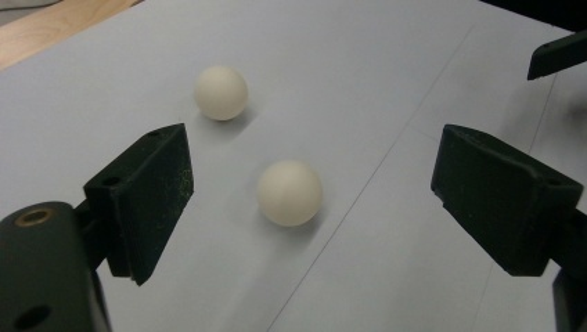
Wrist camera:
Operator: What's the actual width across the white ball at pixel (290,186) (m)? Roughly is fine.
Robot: 0.04 m.
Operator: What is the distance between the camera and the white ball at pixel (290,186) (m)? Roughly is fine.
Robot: 0.17 m.
